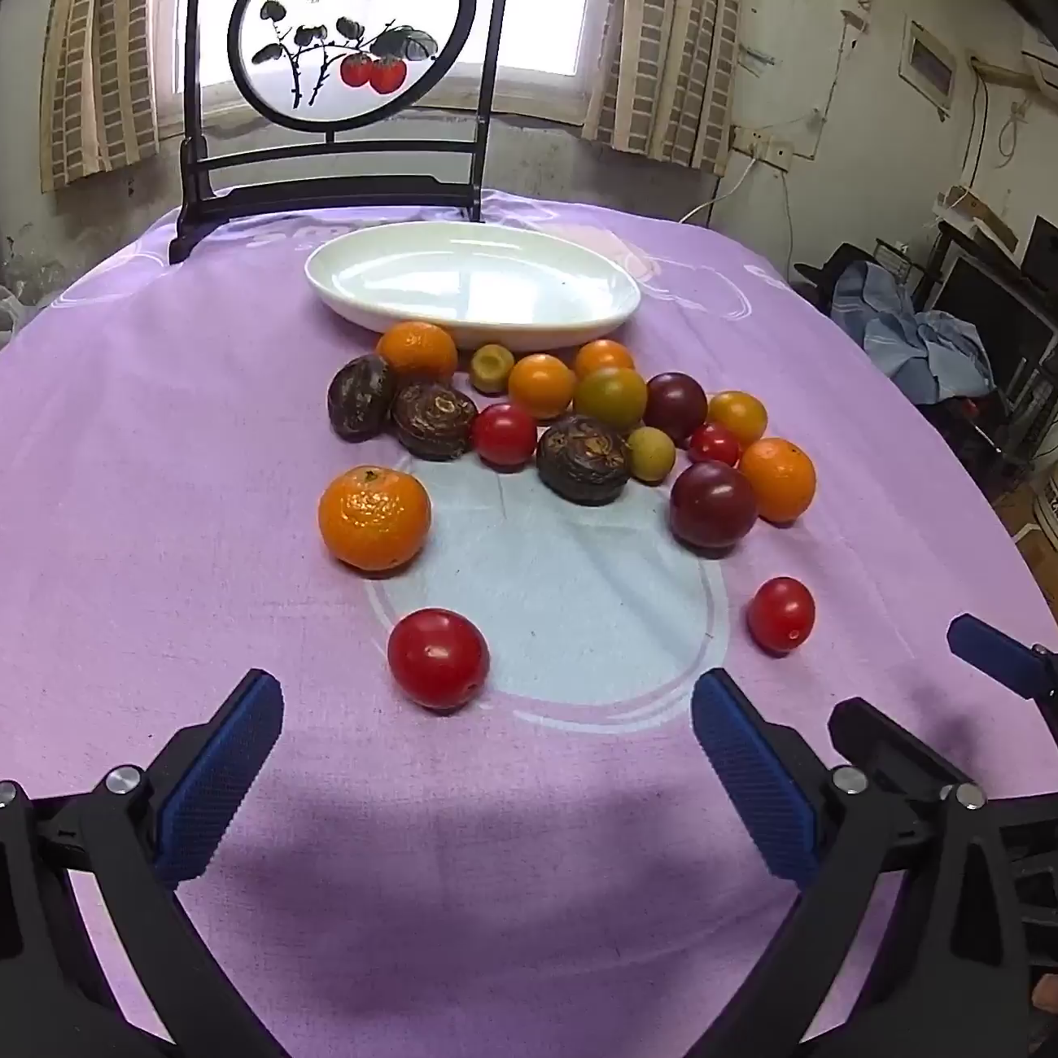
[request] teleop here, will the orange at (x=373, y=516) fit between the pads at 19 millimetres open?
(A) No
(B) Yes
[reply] (A) No
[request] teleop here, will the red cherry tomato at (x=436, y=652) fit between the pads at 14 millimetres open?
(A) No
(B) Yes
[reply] (A) No
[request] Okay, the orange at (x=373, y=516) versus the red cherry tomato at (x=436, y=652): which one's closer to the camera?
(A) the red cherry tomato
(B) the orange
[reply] (A) the red cherry tomato
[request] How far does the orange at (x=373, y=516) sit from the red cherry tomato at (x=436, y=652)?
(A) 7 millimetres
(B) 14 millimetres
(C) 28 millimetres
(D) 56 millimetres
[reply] (D) 56 millimetres
